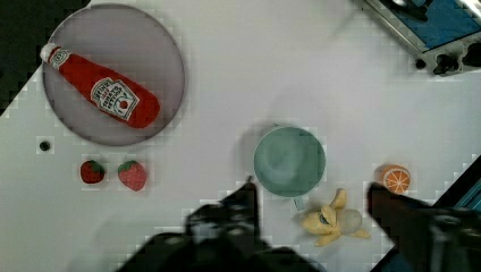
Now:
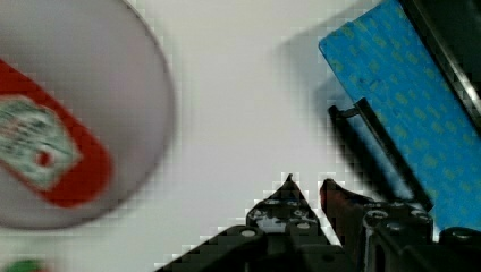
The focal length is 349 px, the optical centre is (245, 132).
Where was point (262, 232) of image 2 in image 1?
on the gripper
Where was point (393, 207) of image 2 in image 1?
on the gripper
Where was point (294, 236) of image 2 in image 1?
on the gripper
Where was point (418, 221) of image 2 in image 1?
on the gripper
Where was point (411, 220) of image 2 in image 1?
on the gripper
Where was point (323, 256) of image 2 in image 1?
on the gripper
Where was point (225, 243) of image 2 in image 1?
on the gripper
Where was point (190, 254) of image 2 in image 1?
on the gripper
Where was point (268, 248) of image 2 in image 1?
on the gripper
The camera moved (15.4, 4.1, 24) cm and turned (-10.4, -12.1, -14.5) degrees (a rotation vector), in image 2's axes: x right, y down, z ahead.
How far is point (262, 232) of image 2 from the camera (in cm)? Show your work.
In image 1: it moves with the camera, so can't triangulate
Depth ≈ 10.7 cm
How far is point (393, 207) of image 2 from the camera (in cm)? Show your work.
In image 1: it moves with the camera, so can't triangulate
Depth ≈ 13.4 cm
